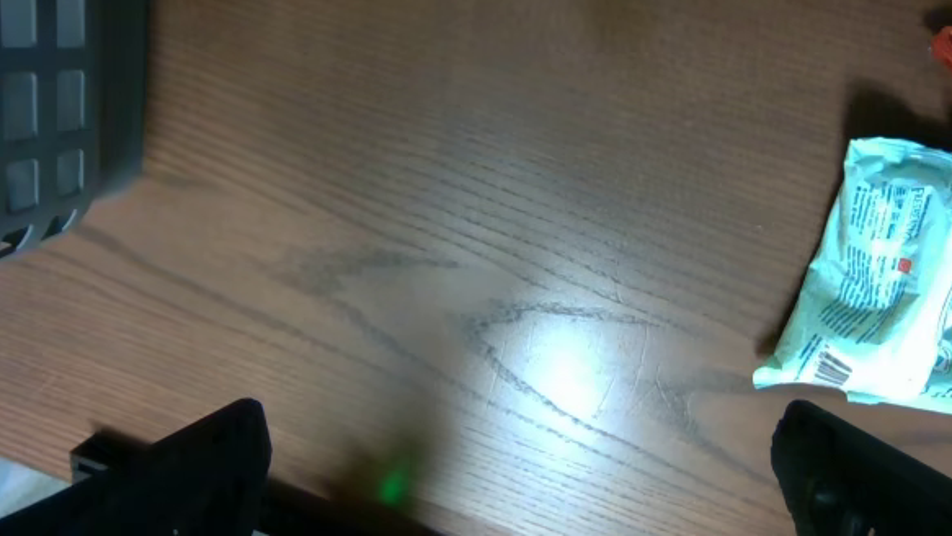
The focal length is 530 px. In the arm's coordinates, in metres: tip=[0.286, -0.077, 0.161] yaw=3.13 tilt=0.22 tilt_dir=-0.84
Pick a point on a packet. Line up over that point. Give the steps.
Packet: at (928, 209)
Where the gripper would land: (569, 209)
Gap right in the image ≈ 0.135 m
Gap up in the image ≈ 0.017 m
Image right, in the arm's axes = (cos(yaw), sin(yaw)) = (cos(3.13), sin(3.13)) = (-1.000, 0.012)
Image up, in the arm's axes = (-sin(yaw), cos(yaw)) = (-0.012, -1.000)
Move = gap right × image right + gap up × image up = 0.135 × (-1.000, 0.012) + 0.017 × (-0.012, -1.000) = (-0.135, -0.015) m
Target = tip + move = (0.286, -0.077) + (-0.135, -0.015) = (0.151, -0.092) m
Distance to move = √((-0.135)² + (-0.015)²) = 0.136 m
Lined up before the move (within 0.02 m)? 0.136 ≥ 0.02, so no
